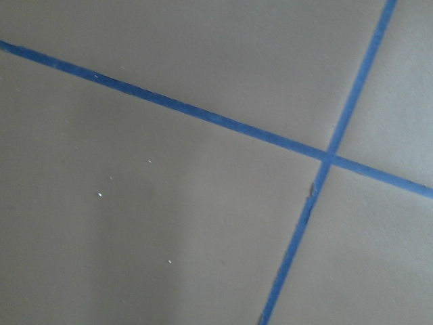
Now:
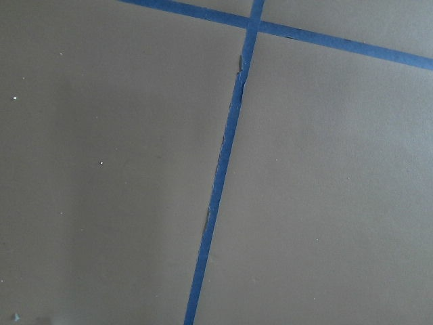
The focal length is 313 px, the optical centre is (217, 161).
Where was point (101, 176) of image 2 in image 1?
[167, 273]
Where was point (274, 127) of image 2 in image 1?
[333, 249]
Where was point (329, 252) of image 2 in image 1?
out of view
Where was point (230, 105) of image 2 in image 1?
[296, 225]
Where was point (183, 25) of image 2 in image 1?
[265, 150]
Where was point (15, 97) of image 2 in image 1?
[100, 194]
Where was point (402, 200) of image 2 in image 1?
out of view
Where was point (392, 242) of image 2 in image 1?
out of view
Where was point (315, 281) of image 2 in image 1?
out of view
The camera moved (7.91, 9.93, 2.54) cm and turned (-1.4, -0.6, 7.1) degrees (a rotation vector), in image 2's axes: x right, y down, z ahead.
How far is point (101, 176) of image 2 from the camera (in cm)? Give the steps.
Match in image 1: (167, 273)
Lens distortion: small
With the camera's turn undone = (167, 273) rotated by (1.4, 0.6, -7.1) degrees = (184, 269)
Disparity in y = 269 - 176 = 93 px
Pixels from centre = 269 - 161 = 108 px
Depth = (focal length × move down - pixels from centre × move ahead) / disparity = (313 × 9.93 - 108 × 2.54) / 93 = (3108.09 - 274.32) / 93 = 2833.77 / 93 = 30.5 cm
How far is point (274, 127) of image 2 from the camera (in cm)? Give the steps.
Match in image 1: (333, 249)
Lens distortion: small
With the camera's turn undone = (333, 249) rotated by (1.4, 0.6, -7.1) degrees = (346, 226)
Disparity in y = 226 - 127 = 99 px
Pixels from centre = 226 - 161 = 65 px
Depth = (focal length × move down - pixels from centre × move ahead) / disparity = (313 × 9.93 - 65 × 2.54) / 99 = (3108.09 - 165.1) / 99 = 2942.99 / 99 = 29.7 cm
